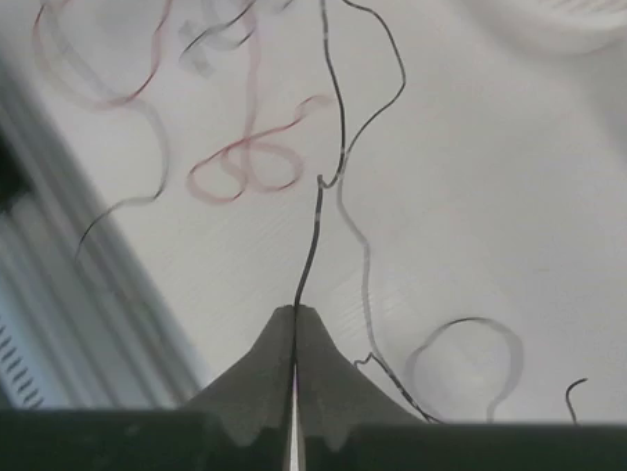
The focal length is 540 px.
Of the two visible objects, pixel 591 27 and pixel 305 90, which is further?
pixel 305 90

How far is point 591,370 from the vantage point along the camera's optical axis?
1.280 ft

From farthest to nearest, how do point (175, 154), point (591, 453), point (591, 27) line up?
point (175, 154)
point (591, 27)
point (591, 453)

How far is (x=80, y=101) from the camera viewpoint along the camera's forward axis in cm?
51.5

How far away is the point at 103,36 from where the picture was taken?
52.5 centimetres

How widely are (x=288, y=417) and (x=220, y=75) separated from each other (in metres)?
0.453

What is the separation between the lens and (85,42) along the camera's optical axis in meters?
0.528

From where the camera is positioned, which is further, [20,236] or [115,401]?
[20,236]

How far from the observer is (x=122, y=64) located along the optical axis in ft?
1.688

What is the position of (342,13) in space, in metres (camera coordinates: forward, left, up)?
(0.485, -0.025, 0.195)

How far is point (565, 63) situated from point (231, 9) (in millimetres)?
292

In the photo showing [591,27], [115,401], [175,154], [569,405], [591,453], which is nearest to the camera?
[591,453]

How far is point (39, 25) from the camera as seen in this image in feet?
1.782

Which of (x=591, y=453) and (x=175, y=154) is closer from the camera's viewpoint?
(x=591, y=453)

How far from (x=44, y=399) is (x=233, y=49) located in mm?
355

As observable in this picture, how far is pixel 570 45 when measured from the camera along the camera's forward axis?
402 mm

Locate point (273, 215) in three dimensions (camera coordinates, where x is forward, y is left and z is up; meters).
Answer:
(0.457, 0.034, 0.017)

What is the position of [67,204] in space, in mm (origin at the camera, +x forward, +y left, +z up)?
(494, 228, 29)

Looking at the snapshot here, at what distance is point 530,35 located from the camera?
0.416 m

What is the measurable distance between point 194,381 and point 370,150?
0.241m

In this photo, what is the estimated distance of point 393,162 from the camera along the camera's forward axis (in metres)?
0.448

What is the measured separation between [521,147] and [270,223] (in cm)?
20.9

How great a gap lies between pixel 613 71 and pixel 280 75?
269 mm
